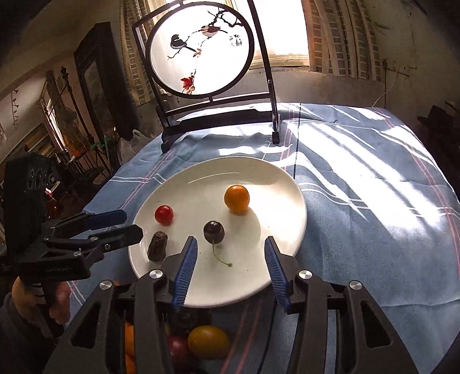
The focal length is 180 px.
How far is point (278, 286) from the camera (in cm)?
8.3
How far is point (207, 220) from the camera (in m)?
0.264
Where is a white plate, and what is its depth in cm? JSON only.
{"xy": [195, 191], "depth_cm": 31.7}
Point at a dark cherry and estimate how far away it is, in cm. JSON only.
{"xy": [213, 230], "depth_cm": 21.0}
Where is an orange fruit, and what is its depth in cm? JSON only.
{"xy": [237, 195], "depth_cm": 24.1}
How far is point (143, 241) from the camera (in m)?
0.241
